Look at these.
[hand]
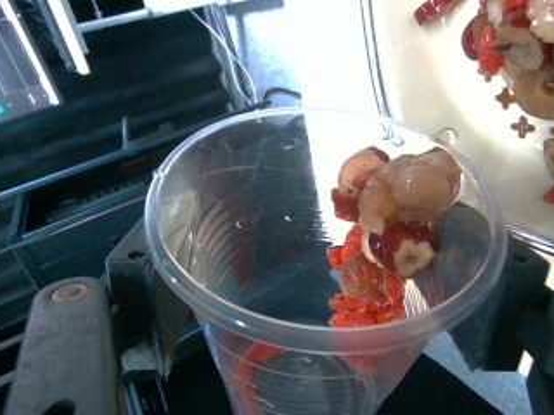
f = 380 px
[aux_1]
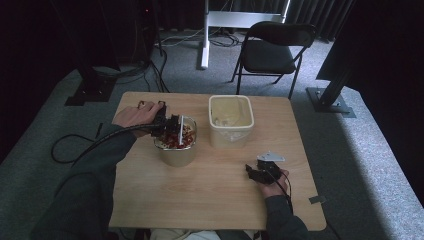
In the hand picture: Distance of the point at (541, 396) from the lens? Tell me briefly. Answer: The point at (541, 396) is at a depth of 0.2 feet.
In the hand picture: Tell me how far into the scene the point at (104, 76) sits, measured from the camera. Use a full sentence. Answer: The point at (104, 76) lies at roughly 6.0 feet from the camera.
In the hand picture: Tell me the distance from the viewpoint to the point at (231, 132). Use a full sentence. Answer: By my estimate, the point at (231, 132) is 0.3 feet from the camera.
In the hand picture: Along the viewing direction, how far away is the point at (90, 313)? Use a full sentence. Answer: The camera sees the point at (90, 313) at a depth of 0.2 feet.
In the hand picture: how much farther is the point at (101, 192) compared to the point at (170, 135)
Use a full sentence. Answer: Seen from the camera, the point at (101, 192) lies further off than the point at (170, 135) by about 1.6 feet.
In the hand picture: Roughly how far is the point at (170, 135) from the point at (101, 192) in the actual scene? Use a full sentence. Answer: The estimated distance from the point at (101, 192) to the point at (170, 135) is 2.4 feet.
